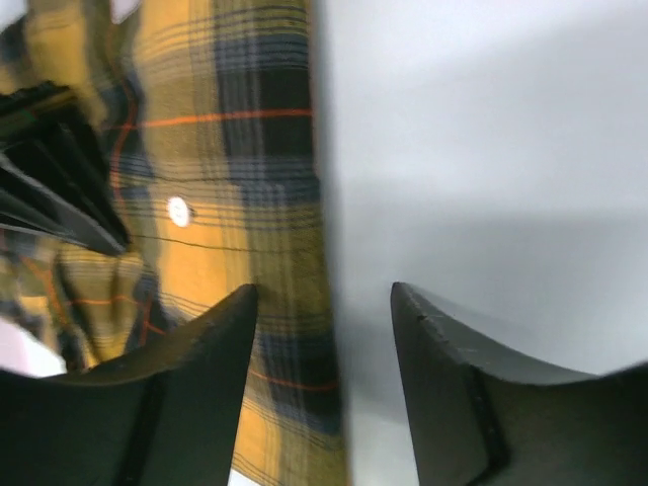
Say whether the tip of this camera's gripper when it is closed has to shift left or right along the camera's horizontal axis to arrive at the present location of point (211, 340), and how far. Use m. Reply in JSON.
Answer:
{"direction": "left", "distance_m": 0.026}

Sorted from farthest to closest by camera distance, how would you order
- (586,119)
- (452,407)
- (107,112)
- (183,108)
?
(107,112) > (183,108) > (586,119) > (452,407)

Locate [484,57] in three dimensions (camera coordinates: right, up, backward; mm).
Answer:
(45, 53, -118)

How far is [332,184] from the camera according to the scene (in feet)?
0.516

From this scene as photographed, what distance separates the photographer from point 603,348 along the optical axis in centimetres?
11.3

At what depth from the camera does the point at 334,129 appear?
0.152 metres

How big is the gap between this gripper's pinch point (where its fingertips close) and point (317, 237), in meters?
0.019

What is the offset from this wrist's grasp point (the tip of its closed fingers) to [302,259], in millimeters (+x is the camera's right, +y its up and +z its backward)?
(-9, 10, -1)

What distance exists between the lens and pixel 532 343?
0.125m

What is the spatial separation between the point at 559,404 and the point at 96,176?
24.9 centimetres

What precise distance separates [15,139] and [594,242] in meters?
0.263

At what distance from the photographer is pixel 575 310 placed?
4.55 inches

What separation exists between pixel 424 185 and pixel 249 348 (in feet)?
0.268

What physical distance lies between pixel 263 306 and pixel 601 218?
115 mm

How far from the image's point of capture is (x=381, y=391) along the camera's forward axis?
162 millimetres

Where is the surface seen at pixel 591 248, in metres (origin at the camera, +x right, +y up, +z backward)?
(0.072, -0.003, -0.111)

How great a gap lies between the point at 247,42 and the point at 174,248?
0.310 ft

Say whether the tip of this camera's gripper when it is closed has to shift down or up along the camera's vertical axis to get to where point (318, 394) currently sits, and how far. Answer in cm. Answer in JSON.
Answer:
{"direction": "down", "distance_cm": 4.8}

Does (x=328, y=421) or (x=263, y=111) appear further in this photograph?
(x=328, y=421)

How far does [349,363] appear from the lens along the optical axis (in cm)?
16.9

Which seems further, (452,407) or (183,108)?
(183,108)

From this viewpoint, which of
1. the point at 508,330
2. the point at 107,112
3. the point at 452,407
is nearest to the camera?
the point at 452,407

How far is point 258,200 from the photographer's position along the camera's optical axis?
146mm

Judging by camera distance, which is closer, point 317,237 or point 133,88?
point 317,237

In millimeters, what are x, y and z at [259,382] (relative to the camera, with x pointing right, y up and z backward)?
(-31, -62, -171)

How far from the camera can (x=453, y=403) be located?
0.079 m

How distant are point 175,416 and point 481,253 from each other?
0.327 feet
